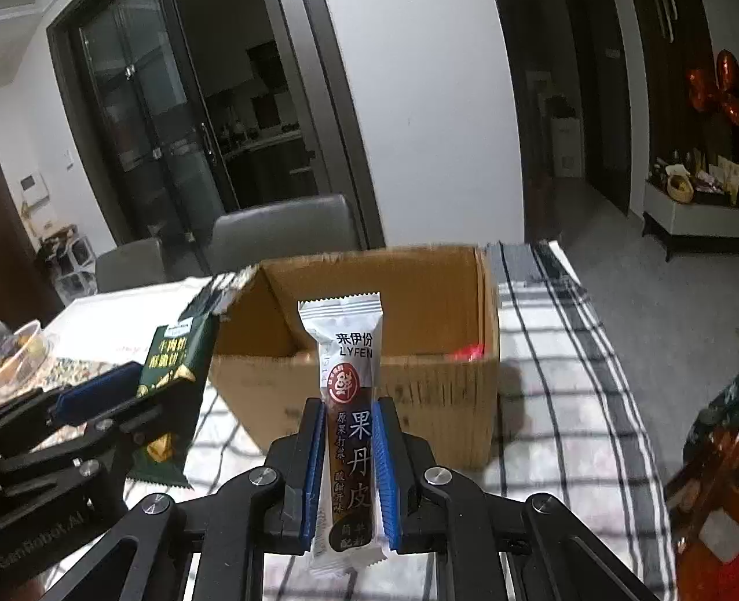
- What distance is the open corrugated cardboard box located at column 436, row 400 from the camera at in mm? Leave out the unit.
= 231
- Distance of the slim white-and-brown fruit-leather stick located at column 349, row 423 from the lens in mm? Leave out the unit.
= 113
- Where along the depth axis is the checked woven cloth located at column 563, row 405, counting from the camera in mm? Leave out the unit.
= 321
